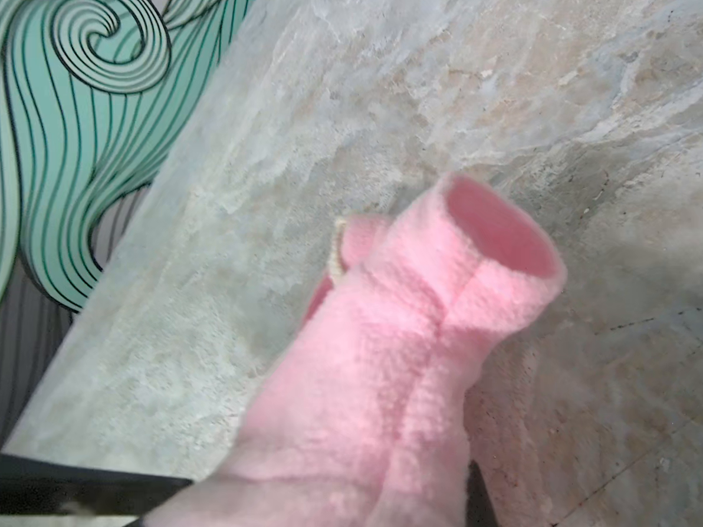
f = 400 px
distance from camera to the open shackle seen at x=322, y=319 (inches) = no open shackle in view
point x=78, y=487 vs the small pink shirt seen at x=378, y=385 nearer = small pink shirt seen at x=378, y=385
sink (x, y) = sink not found
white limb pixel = no white limb visible
